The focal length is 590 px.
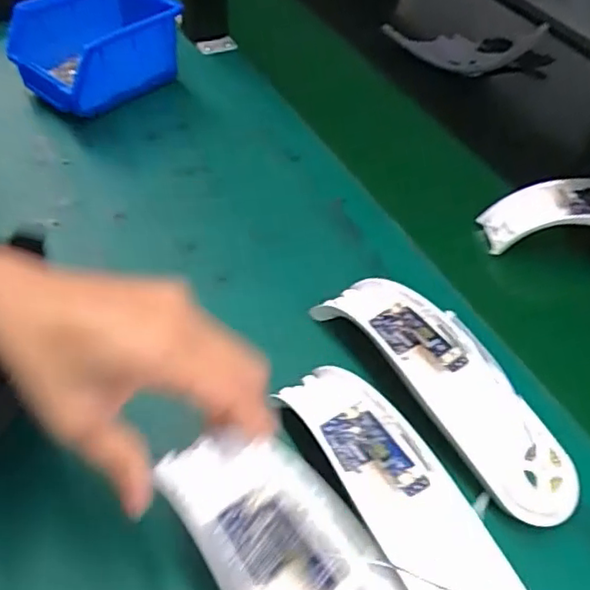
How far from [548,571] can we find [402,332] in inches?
6.13

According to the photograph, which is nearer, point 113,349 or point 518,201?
point 113,349

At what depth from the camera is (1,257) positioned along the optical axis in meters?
0.260

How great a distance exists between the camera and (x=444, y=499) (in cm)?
30.5

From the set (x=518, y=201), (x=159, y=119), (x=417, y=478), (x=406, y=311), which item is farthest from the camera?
(x=159, y=119)

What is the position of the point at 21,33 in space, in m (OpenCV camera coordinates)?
(-0.249, -0.236, 0.548)

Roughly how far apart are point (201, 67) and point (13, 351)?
474 mm

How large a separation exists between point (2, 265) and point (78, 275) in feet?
0.108

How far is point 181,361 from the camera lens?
0.232m

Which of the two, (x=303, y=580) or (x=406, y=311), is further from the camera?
(x=406, y=311)

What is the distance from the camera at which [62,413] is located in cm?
23.6

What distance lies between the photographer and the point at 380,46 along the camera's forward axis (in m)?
0.782

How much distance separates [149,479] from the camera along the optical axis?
249mm

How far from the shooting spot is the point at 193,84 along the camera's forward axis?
2.008ft

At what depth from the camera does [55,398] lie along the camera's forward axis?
23.4 centimetres

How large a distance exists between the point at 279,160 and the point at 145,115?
148mm

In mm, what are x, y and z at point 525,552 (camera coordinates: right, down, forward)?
(127, 143, 322)

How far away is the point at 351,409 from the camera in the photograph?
1.087ft

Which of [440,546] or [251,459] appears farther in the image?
[440,546]

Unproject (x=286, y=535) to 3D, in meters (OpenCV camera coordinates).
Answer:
(-0.003, 0.092, 0.219)

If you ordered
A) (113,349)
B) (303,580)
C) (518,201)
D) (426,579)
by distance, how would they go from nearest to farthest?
(303,580), (113,349), (426,579), (518,201)

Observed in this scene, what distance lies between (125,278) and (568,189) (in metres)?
0.391

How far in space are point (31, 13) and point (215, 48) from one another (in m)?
0.192
